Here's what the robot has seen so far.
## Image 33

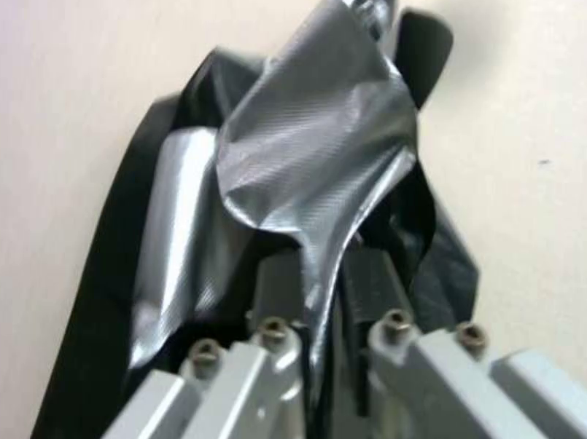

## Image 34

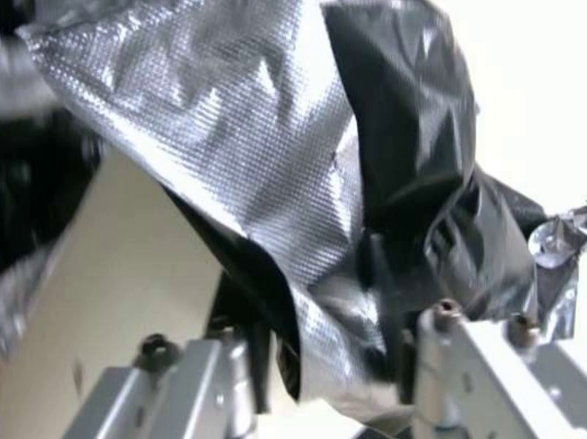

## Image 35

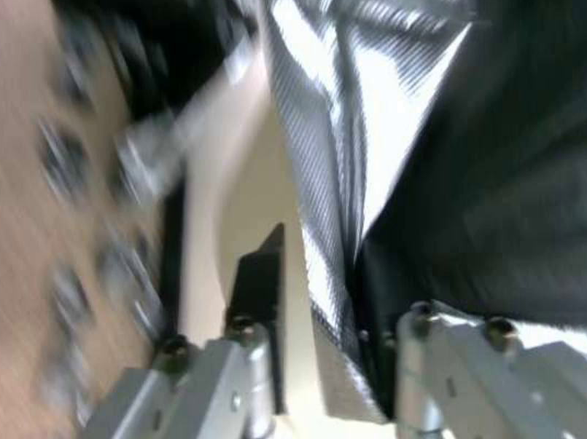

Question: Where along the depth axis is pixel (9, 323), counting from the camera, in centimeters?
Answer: 32.6

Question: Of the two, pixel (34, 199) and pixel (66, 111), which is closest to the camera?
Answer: pixel (34, 199)

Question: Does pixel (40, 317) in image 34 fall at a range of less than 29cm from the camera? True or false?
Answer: False.

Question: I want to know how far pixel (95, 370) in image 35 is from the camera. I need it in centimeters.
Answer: 40.4

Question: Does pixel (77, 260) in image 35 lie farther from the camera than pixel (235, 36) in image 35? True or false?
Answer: False.

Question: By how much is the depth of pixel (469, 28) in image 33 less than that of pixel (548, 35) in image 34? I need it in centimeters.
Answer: 30.7

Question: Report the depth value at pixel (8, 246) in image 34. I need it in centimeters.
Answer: 52.0

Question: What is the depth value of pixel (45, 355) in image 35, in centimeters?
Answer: 35.2

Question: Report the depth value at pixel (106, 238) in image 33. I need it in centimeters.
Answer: 28.8

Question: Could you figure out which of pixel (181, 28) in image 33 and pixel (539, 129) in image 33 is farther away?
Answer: pixel (181, 28) in image 33

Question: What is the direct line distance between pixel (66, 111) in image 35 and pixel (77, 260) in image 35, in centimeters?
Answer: 13.9

